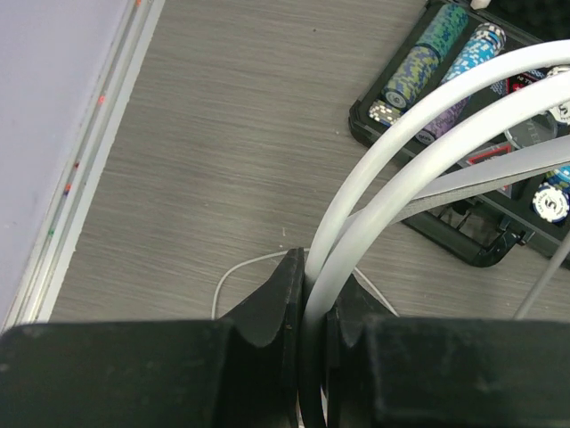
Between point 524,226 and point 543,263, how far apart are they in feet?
0.244

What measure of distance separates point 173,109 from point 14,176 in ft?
0.667

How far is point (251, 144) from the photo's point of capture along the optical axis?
1.636ft

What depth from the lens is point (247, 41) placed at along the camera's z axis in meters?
0.537

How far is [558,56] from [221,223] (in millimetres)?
416

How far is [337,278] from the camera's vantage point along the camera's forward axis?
0.091 m

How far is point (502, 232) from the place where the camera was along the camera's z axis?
40.5 centimetres

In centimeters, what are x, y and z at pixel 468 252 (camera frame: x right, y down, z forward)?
(20.9, 4.4, 41.9)

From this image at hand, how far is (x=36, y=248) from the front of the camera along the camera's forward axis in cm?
52.6

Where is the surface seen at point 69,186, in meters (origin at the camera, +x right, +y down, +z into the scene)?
(-0.288, -0.037, 0.541)

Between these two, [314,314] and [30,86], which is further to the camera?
[30,86]

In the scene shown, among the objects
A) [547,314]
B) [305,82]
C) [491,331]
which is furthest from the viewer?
[305,82]

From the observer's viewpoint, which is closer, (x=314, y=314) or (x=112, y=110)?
(x=314, y=314)

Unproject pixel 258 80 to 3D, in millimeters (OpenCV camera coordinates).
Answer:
(-34, -178, 520)

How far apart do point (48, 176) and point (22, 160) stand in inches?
1.87

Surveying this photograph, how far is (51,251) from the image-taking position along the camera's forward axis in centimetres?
50.8

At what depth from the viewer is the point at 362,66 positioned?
0.512m

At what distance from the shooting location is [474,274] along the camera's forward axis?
43.3 centimetres

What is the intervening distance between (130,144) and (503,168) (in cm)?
48.6

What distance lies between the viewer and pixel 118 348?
36 mm

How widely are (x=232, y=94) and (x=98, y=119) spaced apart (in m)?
0.189

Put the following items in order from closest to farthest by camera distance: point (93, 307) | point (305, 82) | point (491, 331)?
point (491, 331) → point (93, 307) → point (305, 82)

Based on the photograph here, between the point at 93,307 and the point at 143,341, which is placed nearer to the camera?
the point at 143,341
